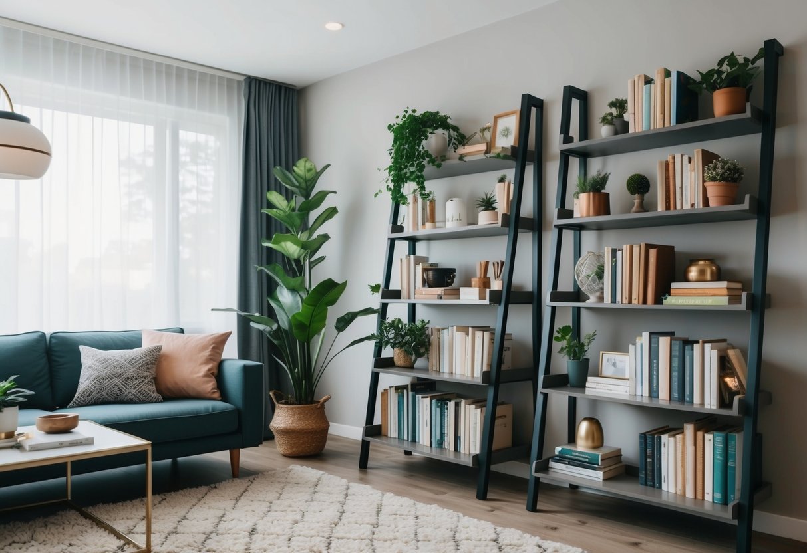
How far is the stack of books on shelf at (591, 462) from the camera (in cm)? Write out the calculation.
Edge pixels: (548, 461), (625, 465)
Actual size: about 34.4 cm
Size in pixels = sqrt((625 - 548)^2 + (465 - 461)^2) = 77 px
Focal length: about 680 px
Distance = focal length * actual size / size in pixels = 680 * 34.4 / 77 = 303.8 cm
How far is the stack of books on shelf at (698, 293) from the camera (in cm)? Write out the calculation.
Edge pixels: (666, 294), (742, 293)
Actual size: about 30.6 cm
Size in pixels = sqrt((742 - 666)^2 + (294 - 293)^2) = 76 px
Distance = focal length * actual size / size in pixels = 680 * 30.6 / 76 = 273.8 cm
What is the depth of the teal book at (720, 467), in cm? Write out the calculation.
Edge pixels: (720, 431), (719, 504)
Actual size: about 28.6 cm
Size in pixels = sqrt((720 - 719)^2 + (504 - 431)^2) = 73 px
Distance = focal length * actual size / size in pixels = 680 * 28.6 / 73 = 266.4 cm
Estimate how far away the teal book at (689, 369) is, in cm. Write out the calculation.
Edge pixels: (688, 342), (688, 403)
Actual size: about 24.7 cm
Size in pixels = 403 - 342 = 61 px
Distance = focal length * actual size / size in pixels = 680 * 24.7 / 61 = 275.3 cm
